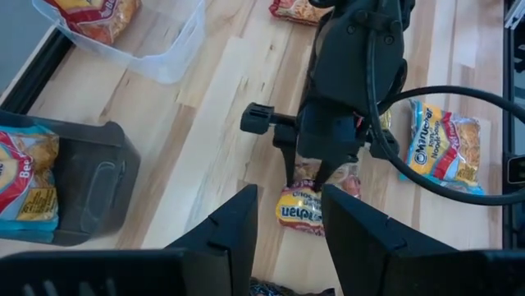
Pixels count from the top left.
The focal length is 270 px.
With the gripper as reference, the packet at pixel column 28, row 143 sits to the left.
